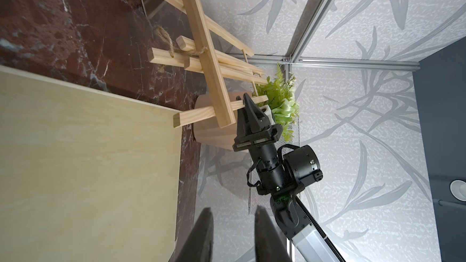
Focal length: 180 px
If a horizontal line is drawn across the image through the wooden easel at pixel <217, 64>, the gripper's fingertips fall below it.
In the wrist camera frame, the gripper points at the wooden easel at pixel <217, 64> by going up.
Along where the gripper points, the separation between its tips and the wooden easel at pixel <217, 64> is 21 cm.
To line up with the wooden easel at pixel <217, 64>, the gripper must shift left.
